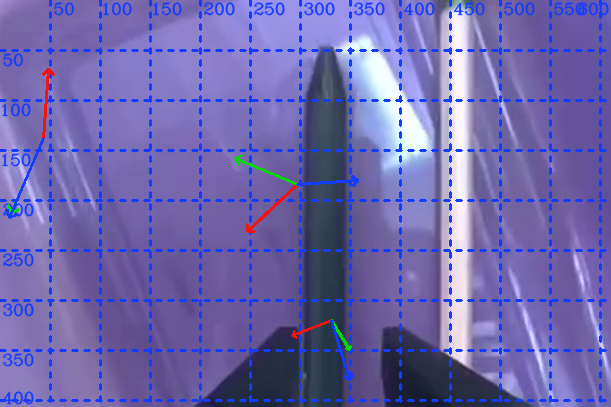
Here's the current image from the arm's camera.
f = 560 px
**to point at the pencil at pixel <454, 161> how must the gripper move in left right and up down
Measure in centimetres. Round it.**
That's 3cm right and 3cm up.

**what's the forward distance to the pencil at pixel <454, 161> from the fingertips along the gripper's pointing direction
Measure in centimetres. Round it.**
Approx. 3cm.

